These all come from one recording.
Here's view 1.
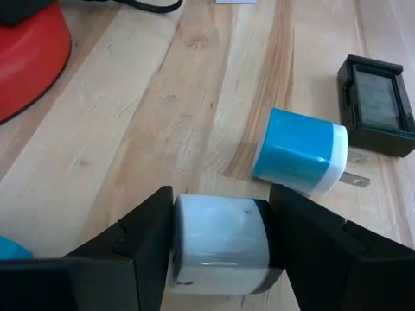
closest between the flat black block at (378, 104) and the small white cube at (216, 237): the small white cube
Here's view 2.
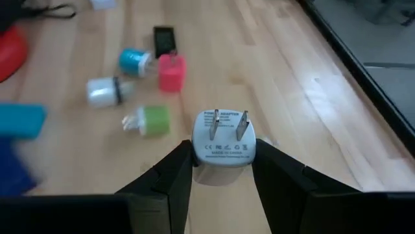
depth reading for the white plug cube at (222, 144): 99 millimeters
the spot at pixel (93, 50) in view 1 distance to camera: 178 millimeters
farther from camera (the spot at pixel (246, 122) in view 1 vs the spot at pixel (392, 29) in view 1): the spot at pixel (392, 29) in view 1
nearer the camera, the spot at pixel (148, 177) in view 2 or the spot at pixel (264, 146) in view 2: the spot at pixel (148, 177) in view 2
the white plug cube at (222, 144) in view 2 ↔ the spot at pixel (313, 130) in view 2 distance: 261 millimeters
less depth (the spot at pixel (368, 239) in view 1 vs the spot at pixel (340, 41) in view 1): the spot at pixel (368, 239) in view 1
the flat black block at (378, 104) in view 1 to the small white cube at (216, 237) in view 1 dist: 129 millimeters
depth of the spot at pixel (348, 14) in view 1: 232 millimeters
